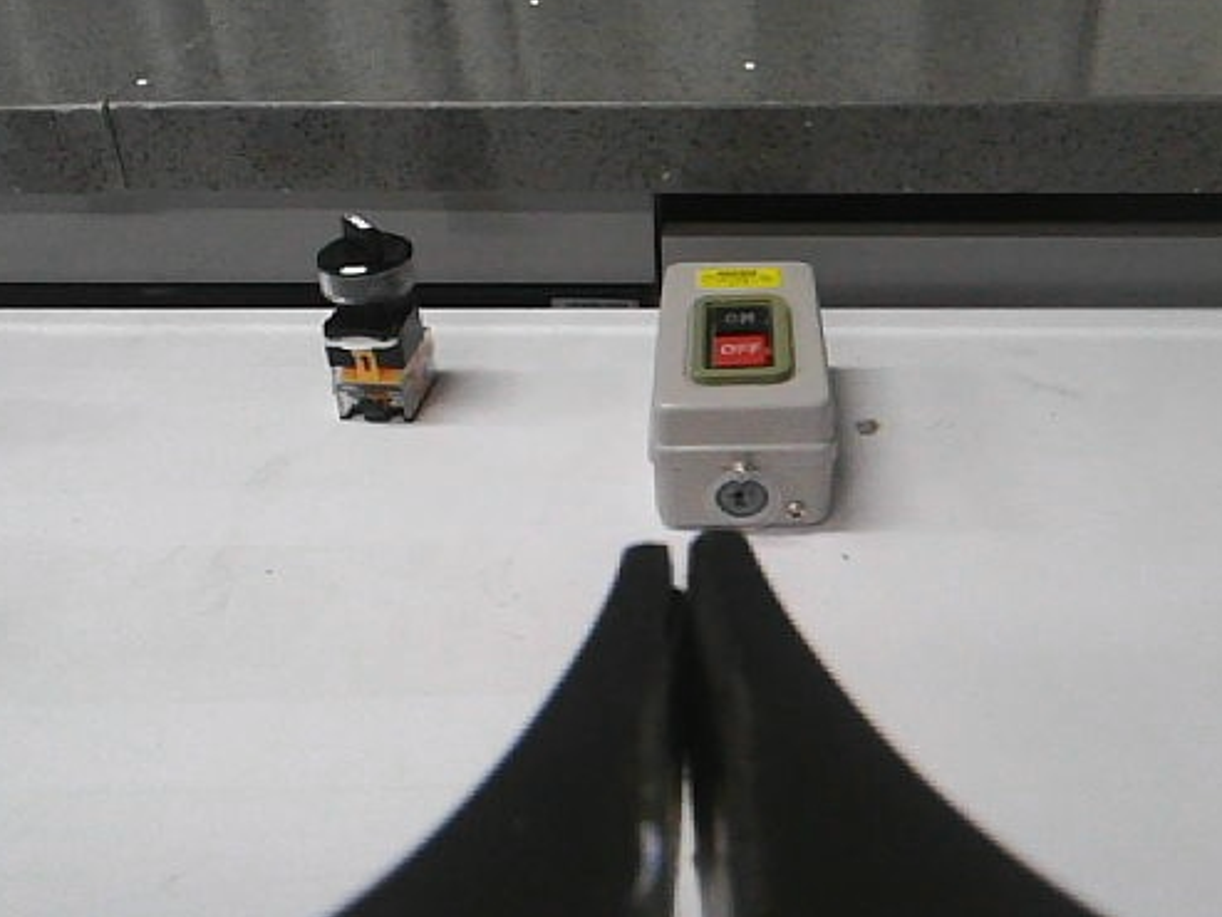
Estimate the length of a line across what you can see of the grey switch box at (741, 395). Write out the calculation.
Real span ≈ 5.6 cm
Endpoints: (653, 395), (834, 395)
Span in the image = 834 − 653 = 181 px
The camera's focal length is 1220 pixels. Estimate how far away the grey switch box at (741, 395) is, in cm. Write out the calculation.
Depth = focal length × real span ÷ span in the image = 1220 × 5.6 ÷ 181 = 37.7 cm
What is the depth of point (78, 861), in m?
0.296
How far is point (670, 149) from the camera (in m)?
0.490
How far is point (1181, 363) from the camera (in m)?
0.482
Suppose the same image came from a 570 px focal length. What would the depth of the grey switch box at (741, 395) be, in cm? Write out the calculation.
Depth = focal length × real span ÷ span in the image = 570 × 5.6 ÷ 181 = 17.6 cm
